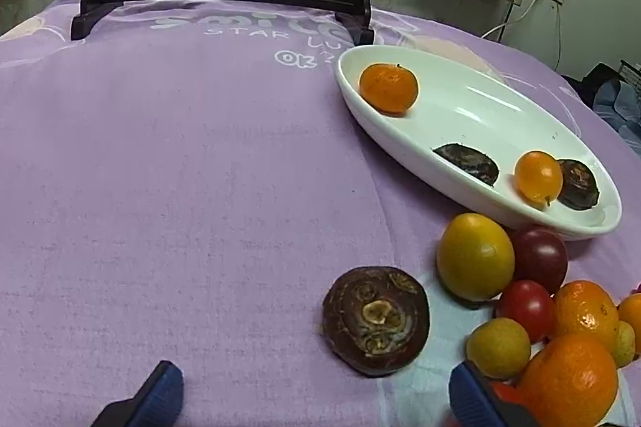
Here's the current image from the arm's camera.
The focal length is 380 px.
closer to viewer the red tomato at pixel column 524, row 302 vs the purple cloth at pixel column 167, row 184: red tomato
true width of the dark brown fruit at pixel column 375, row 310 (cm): 4.0
